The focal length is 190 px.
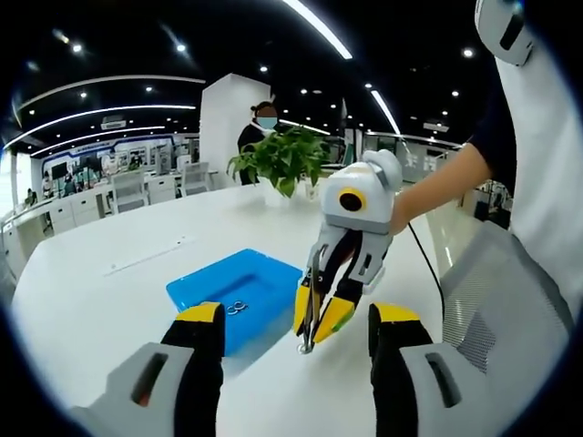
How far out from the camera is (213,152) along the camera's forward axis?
312.9 centimetres

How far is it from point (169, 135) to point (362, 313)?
6457mm

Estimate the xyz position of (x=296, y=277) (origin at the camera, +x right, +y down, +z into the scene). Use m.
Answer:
(0.001, 0.085, 0.272)

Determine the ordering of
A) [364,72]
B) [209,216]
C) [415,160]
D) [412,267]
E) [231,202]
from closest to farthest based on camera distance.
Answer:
1. [412,267]
2. [209,216]
3. [231,202]
4. [364,72]
5. [415,160]

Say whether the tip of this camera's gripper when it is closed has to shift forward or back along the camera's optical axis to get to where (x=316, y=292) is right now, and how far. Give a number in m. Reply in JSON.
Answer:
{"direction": "forward", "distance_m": 0.057}

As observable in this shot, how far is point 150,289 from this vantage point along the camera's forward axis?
0.850 feet

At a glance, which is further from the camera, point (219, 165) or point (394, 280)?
point (219, 165)

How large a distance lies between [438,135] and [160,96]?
297.65 inches

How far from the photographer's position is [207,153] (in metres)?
3.25

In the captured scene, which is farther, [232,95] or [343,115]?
[232,95]

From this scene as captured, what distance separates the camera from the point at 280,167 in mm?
683

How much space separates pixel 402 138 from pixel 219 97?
192.18 inches

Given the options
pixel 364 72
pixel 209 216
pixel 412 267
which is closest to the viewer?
pixel 412 267

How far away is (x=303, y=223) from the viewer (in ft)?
2.04

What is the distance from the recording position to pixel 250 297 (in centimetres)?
28.1

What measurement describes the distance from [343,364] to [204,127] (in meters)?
4.08

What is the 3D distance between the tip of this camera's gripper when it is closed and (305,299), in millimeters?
58

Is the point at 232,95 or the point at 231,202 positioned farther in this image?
the point at 232,95

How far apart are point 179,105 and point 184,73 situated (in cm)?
162.8

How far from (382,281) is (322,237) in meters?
0.20

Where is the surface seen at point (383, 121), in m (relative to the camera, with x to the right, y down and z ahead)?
(2.600, -2.874, 4.706)

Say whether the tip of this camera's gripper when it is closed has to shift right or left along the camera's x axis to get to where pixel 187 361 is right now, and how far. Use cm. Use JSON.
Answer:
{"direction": "left", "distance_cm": 4.5}

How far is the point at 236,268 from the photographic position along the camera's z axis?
12.29 inches

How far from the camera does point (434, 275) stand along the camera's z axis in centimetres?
32.4

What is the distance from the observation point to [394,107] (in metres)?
3.91

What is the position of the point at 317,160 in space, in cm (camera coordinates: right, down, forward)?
(8.2, -21.9, 69.5)

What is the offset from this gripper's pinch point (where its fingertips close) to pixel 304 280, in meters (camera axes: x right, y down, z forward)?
(0.006, 0.004, 0.072)
